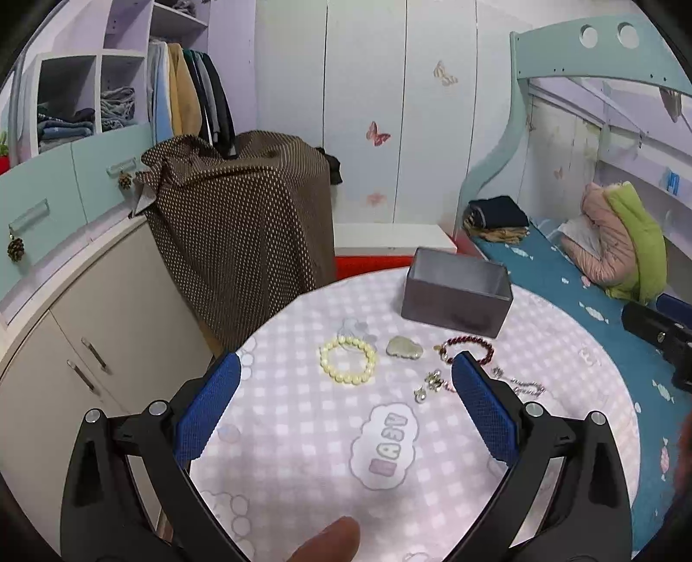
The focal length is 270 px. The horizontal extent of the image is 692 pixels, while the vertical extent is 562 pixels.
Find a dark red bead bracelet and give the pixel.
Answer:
(469, 346)

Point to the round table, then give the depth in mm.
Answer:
(303,454), 202 mm

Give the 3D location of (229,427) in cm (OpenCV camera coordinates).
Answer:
(-11.8, 15.0, 21.8)

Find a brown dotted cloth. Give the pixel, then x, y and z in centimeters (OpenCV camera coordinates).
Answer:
(242, 221), at (-27.2, -15.0, 65.0)

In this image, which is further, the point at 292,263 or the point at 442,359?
the point at 292,263

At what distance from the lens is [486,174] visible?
1259 millimetres

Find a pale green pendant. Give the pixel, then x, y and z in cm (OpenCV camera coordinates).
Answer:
(405, 347), at (7.0, 8.3, 30.6)

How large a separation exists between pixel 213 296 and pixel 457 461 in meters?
0.844

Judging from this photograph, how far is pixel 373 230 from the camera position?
1.370m

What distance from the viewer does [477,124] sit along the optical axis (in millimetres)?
1126

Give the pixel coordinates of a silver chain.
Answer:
(521, 384)

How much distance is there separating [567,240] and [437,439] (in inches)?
57.28

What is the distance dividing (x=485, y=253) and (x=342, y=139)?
89.4cm

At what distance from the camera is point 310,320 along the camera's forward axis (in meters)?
0.355

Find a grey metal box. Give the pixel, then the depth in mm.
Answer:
(456,292), 305 mm

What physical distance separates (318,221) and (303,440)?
0.764m

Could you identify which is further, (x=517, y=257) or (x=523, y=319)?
(x=517, y=257)

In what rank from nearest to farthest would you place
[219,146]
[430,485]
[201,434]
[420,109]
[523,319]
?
[201,434], [430,485], [523,319], [219,146], [420,109]

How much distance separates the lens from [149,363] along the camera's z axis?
60.9 centimetres

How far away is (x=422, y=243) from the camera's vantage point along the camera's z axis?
4.053 feet

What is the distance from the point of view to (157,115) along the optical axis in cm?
60.4

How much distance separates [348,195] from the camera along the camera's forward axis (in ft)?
4.522

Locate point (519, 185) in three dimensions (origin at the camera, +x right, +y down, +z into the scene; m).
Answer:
(1.043, -0.561, 1.288)
